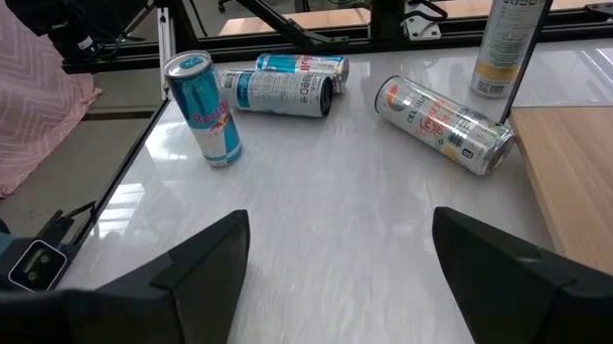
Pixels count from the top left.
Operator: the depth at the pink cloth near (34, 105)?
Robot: ~71.9 in.
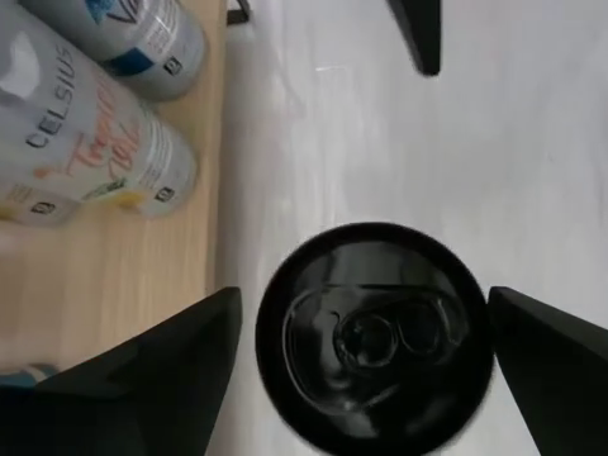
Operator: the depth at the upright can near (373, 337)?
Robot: ~3.6 in.
